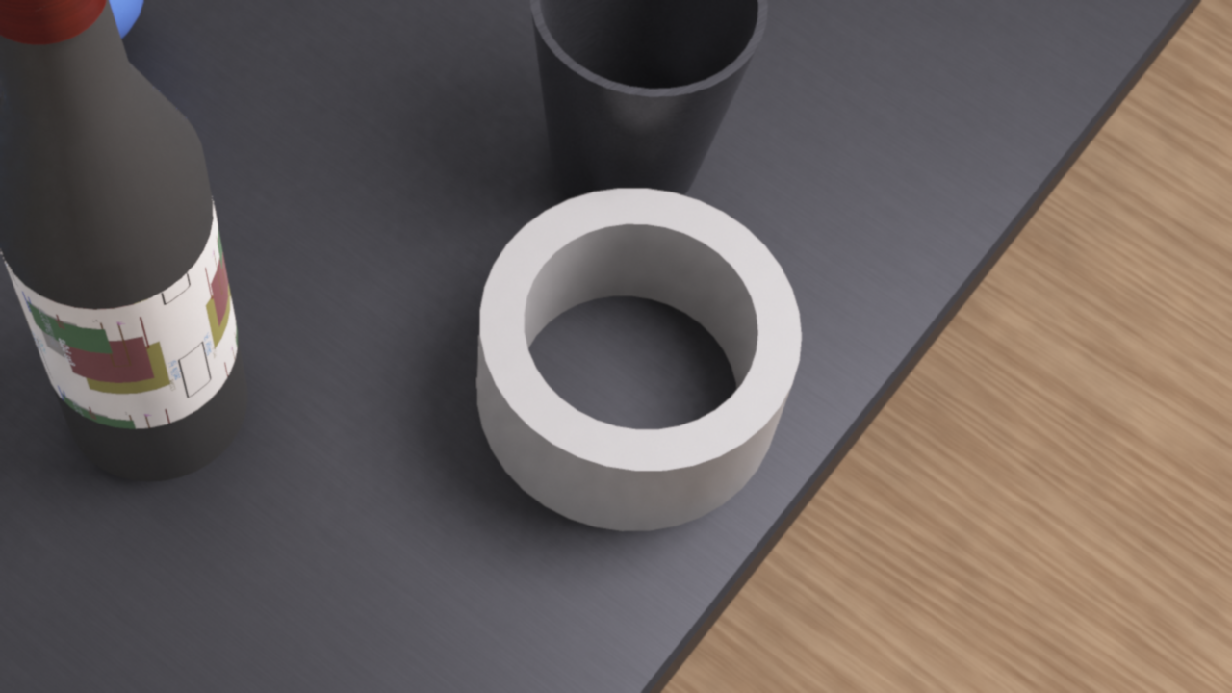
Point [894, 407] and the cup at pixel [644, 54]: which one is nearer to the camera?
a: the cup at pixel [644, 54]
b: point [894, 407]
a: the cup at pixel [644, 54]

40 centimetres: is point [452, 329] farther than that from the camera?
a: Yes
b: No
a: Yes

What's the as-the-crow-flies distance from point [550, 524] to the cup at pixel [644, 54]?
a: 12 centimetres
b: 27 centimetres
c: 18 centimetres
c: 18 centimetres

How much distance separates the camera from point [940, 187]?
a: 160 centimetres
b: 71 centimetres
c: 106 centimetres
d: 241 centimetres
b: 71 centimetres

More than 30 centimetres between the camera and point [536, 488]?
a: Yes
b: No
a: Yes

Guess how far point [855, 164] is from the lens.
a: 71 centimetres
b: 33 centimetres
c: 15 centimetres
a: 71 centimetres

